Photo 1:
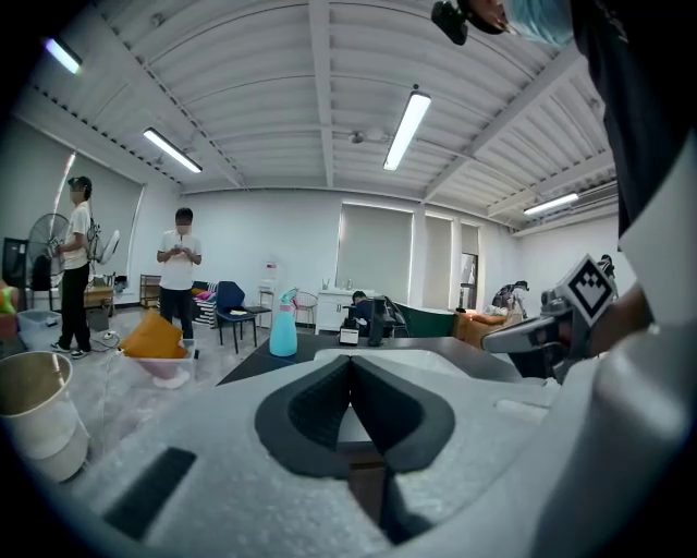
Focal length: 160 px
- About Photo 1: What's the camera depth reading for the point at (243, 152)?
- ~2.06 metres
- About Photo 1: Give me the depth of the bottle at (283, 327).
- ~0.46 metres
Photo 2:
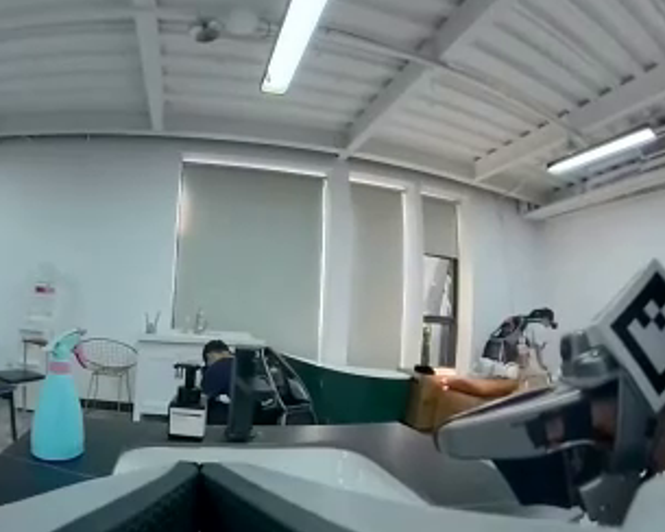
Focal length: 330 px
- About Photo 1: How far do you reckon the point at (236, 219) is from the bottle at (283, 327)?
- ~3.54 metres
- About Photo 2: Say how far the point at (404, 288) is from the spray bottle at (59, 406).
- ~3.93 metres
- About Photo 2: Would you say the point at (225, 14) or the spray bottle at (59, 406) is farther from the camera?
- the point at (225, 14)
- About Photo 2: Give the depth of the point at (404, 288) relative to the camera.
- ~4.07 metres
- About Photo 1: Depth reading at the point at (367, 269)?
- ~3.27 metres
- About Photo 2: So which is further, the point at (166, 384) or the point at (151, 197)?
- the point at (151, 197)
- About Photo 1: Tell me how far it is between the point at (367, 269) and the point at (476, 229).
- ~3.13 metres
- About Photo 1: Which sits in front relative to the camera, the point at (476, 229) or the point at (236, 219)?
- the point at (236, 219)
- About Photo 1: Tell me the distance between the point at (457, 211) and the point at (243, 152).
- ~4.58 metres
